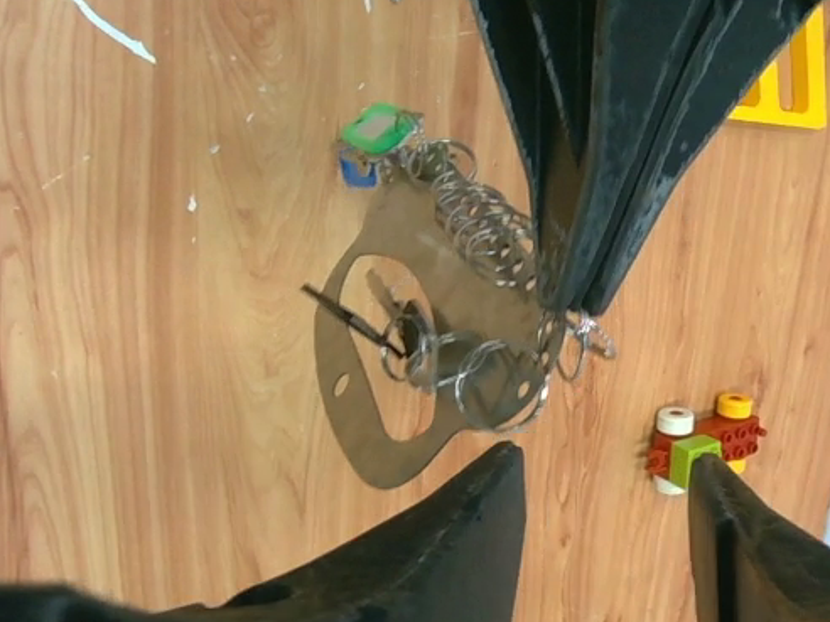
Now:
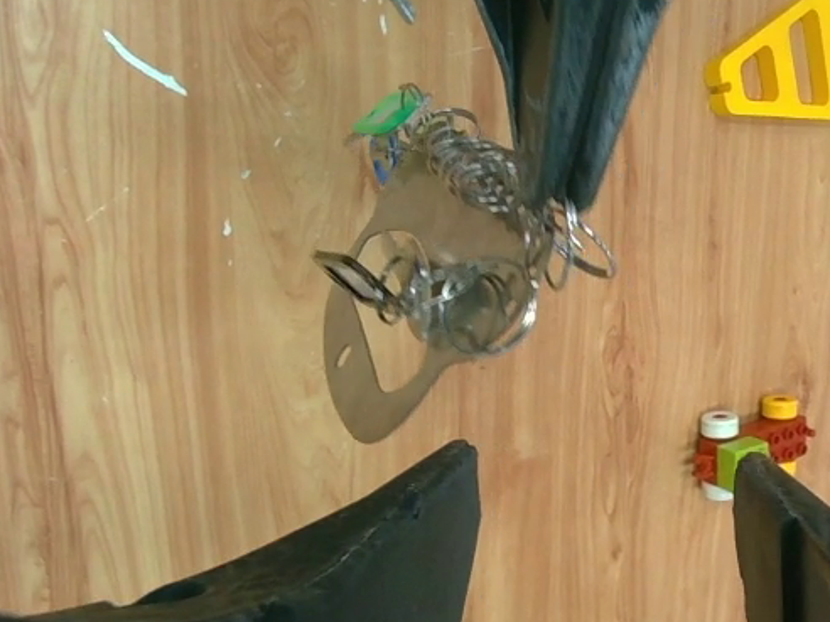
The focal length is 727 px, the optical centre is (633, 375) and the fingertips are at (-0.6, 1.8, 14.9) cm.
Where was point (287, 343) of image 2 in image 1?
[249, 323]
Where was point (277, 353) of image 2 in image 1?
[238, 333]
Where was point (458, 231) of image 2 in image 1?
[462, 286]
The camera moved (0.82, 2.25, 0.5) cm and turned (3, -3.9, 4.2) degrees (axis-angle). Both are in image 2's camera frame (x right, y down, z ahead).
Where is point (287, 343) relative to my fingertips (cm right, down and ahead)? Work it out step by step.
Same point in image 1: (249, 323)
Lens distortion: small
With the camera's turn undone = (249, 323) rotated by (-3, 3.9, -4.2) degrees = (309, 388)
Parallax in y = 388 − 343 = 45 px
Pixels from centre = 388 − 375 = 13 px
Depth = (focal length × move down − pixels from centre × move ahead) / parallax = (727 × 2.25 − 13 × 0.5) / 45 = (1635.75 − 6.5) / 45 = 1629.25 / 45 = 36.2 cm
Right of the camera ≈ -17.4 cm
Down from the camera ≈ -1.6 cm
Offset = (right, down, depth) − fingertips = (-17.4, -1.6, 36.2) − (-0.6, 1.8, 14.9) = (-16.8, -3.4, 21.3) cm
Between the fingers? no
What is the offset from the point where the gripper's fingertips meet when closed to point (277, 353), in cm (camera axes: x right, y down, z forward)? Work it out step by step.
Same point in image 1: (238, 333)
Lens distortion: small
With the camera's turn undone = (238, 333) rotated by (-3, 3.9, -4.2) degrees = (300, 398)
Parallax in y = 398 − 353 = 45 px
Pixels from centre = 398 − 375 = 23 px
Depth = (focal length × move down − pixels from centre × move ahead) / parallax = (727 × 2.25 − 23 × 0.5) / 45 = (1635.75 − 11.5) / 45 = 1624.25 / 45 = 36.1 cm
Right of the camera ≈ -17.9 cm
Down from the camera ≈ -1.1 cm
Offset = (right, down, depth) − fingertips = (-17.9, -1.1, 36.1) − (-0.6, 1.8, 14.9) = (-17.3, -2.9, 21.2) cm
Between the fingers? no
